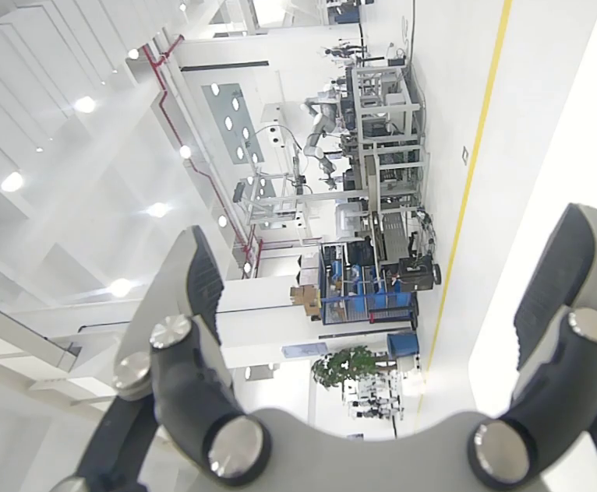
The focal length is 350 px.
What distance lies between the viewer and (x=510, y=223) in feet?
6.142

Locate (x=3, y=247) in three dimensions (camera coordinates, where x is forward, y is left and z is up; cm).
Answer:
(423.9, 285.2, 5.1)

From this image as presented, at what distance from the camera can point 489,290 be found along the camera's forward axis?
2.352 m

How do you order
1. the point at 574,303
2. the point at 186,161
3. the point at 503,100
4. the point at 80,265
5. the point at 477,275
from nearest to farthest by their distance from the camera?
1. the point at 574,303
2. the point at 503,100
3. the point at 477,275
4. the point at 80,265
5. the point at 186,161

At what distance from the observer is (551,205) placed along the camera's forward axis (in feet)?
1.159

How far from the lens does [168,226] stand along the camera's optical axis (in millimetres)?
6481

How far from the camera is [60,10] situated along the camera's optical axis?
3.223 m

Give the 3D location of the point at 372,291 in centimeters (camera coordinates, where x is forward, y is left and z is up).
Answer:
(558.1, -123.9, -70.4)

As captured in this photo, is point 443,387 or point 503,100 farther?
point 443,387

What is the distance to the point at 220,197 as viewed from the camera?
7.267m

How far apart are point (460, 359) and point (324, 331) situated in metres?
2.955

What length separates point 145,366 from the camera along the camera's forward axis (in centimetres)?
9.0

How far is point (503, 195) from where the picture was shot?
1.928m

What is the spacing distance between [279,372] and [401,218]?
4330 millimetres

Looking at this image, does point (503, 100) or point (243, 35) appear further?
point (243, 35)

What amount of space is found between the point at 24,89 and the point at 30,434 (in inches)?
169.34

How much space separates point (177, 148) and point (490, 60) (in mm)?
5554

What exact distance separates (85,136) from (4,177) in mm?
1847

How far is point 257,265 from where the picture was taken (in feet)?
24.184

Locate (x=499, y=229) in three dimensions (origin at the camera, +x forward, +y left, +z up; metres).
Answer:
(2.053, -1.311, 0.105)

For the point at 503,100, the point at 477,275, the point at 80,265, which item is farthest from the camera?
the point at 80,265

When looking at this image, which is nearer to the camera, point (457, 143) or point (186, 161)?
point (457, 143)

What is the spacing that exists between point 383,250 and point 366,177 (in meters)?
1.072
